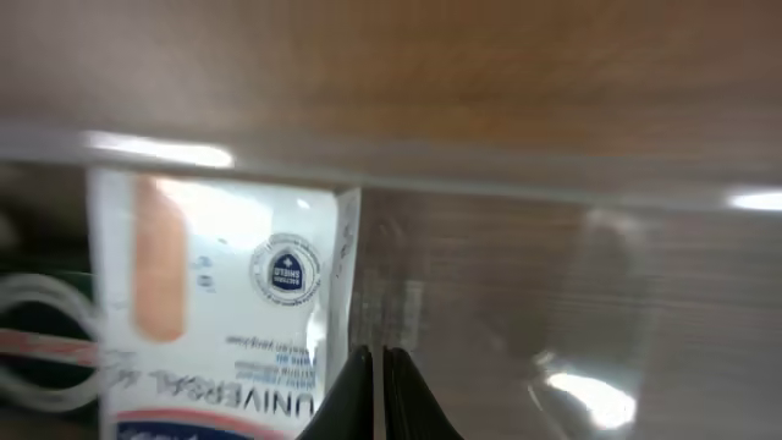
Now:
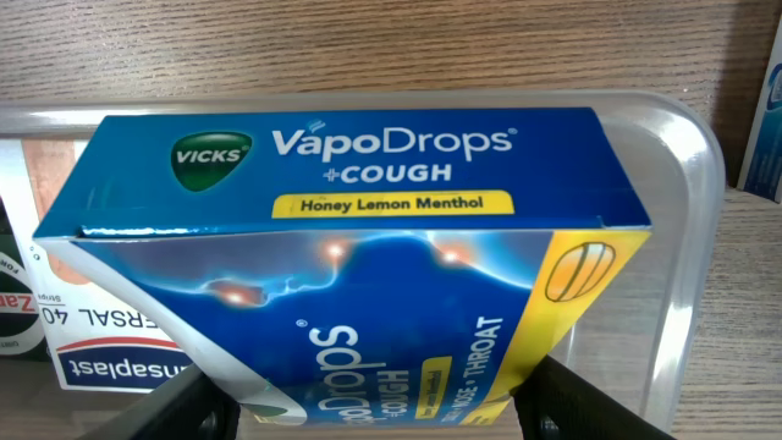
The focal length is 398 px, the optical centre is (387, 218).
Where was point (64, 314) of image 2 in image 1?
[130, 376]
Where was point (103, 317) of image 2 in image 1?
[175, 385]
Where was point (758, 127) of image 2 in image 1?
out of view
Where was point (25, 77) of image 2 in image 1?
[134, 105]
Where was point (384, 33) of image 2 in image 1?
[532, 95]
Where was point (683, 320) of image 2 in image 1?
out of view
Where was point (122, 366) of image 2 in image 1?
out of view
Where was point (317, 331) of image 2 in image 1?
out of view
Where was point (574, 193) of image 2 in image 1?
moved
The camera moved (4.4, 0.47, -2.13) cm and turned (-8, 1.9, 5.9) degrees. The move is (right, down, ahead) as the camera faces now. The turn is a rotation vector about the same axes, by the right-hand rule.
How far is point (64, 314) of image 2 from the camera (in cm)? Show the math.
In image 1: (130, 376)
Lens distortion: small
Without the rotation = (130, 376) rotated by (8, -1.9, -5.9) degrees = (139, 342)
Disparity in x = 139 − 64 = 75 px
Pixels from centre = 139 − 387 = -248 px
Depth = (focal length × move right − pixels from centre × move ahead) / disparity = (398 × 4.4 − (-248) × (-2.13)) / 75 = (1751.2 − 528.24) / 75 = 1222.96 / 75 = 16.3 cm
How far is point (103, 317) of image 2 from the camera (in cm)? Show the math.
In image 1: (175, 385)
Lens distortion: small
Without the rotation = (175, 385) rotated by (8, -1.9, -5.9) degrees = (184, 346)
Disparity in x = 184 − 103 = 81 px
Pixels from centre = 184 − 387 = -203 px
Depth = (focal length × move right − pixels from centre × move ahead) / disparity = (398 × 4.4 − (-203) × (-2.13)) / 81 = (1751.2 − 432.39) / 81 = 1318.81 / 81 = 16.3 cm
